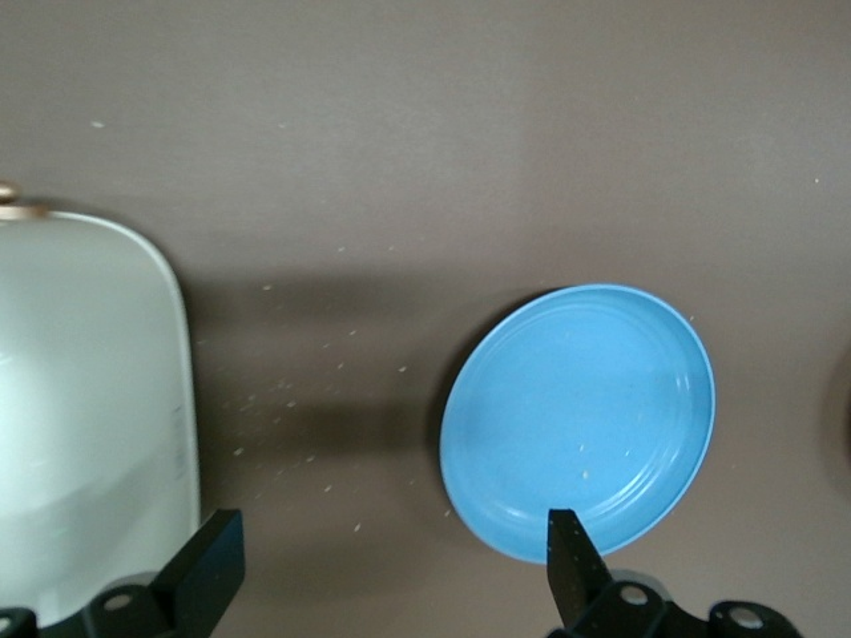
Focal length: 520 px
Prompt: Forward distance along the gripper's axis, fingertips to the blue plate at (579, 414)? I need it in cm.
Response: 19.8 centimeters

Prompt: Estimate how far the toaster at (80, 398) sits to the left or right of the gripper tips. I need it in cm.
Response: 10.5 centimeters left

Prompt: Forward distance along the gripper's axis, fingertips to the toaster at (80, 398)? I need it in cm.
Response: 0.7 centimeters

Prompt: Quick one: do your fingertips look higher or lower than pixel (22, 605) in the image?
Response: higher

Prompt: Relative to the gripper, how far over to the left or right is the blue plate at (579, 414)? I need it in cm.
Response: 11.5 centimeters right

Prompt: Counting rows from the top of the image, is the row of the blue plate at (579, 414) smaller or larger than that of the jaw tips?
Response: smaller

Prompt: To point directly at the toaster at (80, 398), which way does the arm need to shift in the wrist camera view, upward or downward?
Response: up

